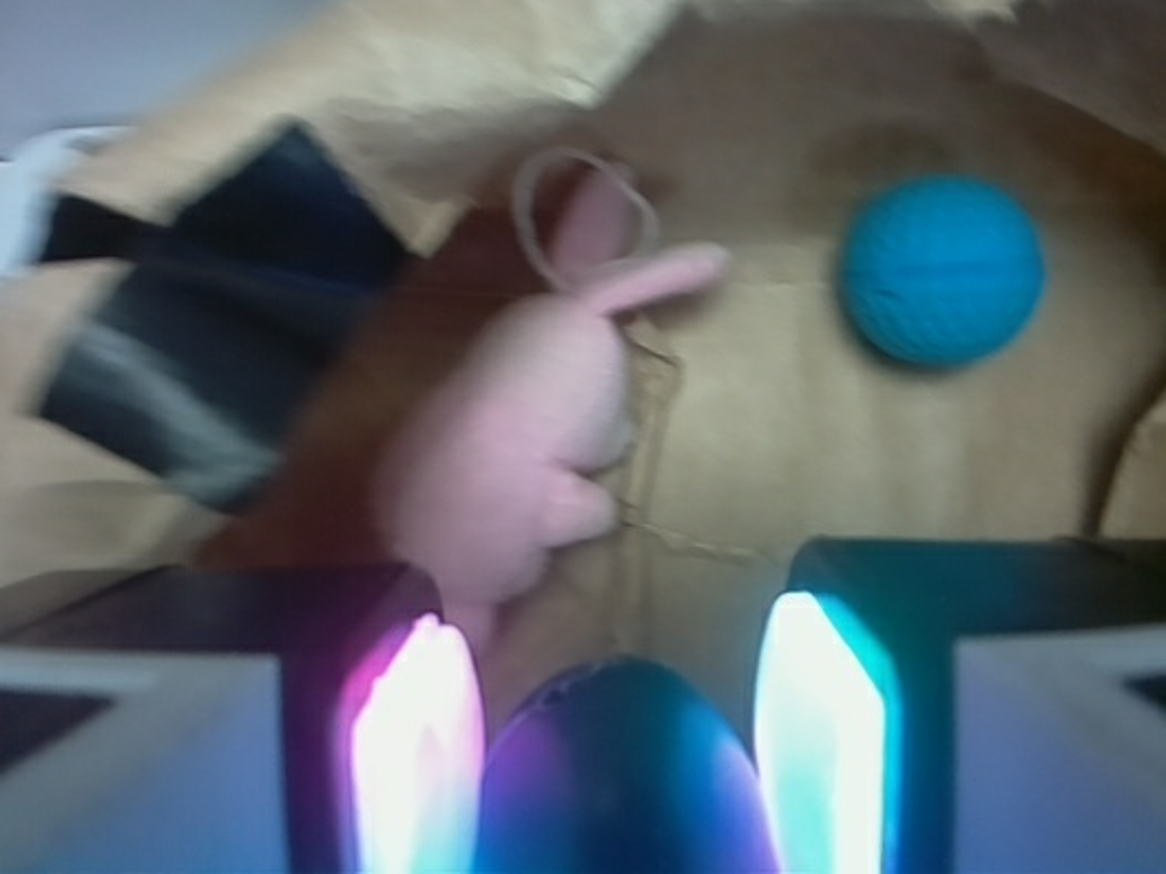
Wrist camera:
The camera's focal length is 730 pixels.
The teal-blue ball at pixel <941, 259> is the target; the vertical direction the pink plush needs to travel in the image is up.
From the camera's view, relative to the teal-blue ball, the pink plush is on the left.
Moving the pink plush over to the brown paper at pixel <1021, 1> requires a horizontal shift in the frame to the right.
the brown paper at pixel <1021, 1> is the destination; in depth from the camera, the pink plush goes closer
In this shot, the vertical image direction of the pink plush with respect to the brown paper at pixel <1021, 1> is down.
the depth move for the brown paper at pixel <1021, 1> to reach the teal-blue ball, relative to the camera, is farther
